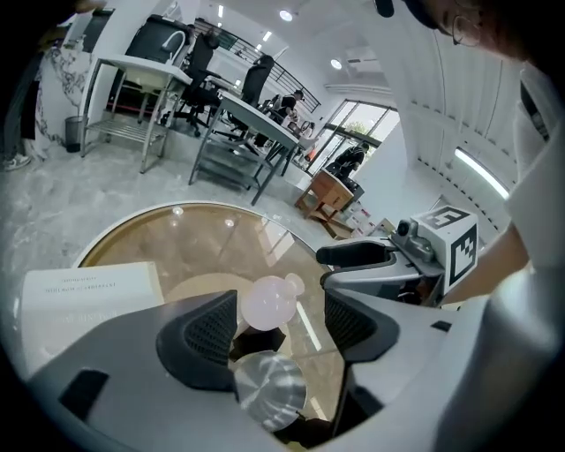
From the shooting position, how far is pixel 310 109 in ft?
20.181

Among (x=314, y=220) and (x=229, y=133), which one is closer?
(x=229, y=133)

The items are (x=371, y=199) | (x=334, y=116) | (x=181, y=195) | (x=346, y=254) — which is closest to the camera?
(x=346, y=254)

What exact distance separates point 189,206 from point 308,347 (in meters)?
0.600

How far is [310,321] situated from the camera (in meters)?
0.433

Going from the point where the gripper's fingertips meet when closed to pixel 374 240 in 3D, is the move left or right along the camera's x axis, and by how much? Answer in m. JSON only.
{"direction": "right", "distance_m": 0.115}

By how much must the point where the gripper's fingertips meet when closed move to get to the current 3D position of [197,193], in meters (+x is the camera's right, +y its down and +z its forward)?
(-0.740, -0.331, 0.890)

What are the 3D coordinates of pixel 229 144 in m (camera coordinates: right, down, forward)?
(-0.479, -0.723, 1.016)

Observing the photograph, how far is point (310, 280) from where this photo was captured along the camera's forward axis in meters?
0.448

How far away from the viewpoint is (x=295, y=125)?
260.9cm

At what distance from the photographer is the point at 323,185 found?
1.935m

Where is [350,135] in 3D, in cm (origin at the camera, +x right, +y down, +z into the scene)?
(302.2, -409.9, 494.2)

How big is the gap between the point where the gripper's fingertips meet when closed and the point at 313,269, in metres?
0.369

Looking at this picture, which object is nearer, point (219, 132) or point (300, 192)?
point (219, 132)

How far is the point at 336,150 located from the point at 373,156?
6.665ft

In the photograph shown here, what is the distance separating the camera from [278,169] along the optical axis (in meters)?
2.023

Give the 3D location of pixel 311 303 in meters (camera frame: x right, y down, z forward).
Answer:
(0.101, 0.282, 0.444)

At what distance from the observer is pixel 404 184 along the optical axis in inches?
120.02

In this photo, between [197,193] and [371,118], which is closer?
[197,193]

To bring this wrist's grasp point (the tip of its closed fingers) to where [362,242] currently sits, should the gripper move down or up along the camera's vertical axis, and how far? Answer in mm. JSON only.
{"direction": "up", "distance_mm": 32}

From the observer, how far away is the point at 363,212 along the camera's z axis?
3017 millimetres

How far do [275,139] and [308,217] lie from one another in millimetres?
1496

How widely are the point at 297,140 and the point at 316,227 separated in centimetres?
142.6

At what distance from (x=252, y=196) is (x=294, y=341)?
1469 millimetres

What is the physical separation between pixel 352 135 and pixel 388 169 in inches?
104.37

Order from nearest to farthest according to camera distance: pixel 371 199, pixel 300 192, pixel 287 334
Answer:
pixel 287 334 < pixel 300 192 < pixel 371 199

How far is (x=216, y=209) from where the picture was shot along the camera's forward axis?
320mm
